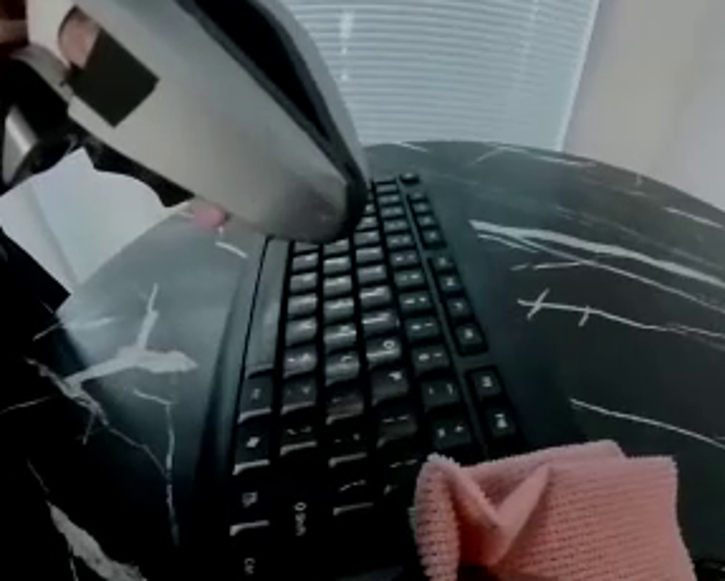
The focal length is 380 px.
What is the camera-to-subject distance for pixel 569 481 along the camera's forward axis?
0.10 meters

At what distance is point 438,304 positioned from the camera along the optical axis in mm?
192

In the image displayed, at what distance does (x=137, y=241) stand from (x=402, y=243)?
0.788ft

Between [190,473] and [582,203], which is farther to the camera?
[582,203]

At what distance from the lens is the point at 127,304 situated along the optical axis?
261mm

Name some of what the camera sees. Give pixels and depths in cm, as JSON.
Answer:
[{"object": "cloth", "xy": [569, 521], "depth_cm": 9.4}, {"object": "keyboard", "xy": [357, 370], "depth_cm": 16.5}]

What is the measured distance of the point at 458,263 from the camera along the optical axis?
21.4 cm

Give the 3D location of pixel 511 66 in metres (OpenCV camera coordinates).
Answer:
(0.369, -0.627, 0.955)

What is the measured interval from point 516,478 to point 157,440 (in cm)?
16.6

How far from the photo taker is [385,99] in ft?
3.37

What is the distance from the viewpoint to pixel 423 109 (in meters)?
1.04

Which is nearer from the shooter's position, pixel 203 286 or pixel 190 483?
pixel 190 483

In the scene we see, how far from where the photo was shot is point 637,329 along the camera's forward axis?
0.21m

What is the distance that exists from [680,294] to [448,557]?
0.28 m

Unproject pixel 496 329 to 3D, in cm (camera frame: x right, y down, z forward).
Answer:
(6.2, 1.7, 17.0)

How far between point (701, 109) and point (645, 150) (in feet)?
0.71

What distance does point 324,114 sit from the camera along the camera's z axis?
0.381 ft

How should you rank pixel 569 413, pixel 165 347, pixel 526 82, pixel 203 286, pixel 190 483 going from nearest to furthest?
pixel 569 413, pixel 190 483, pixel 165 347, pixel 203 286, pixel 526 82
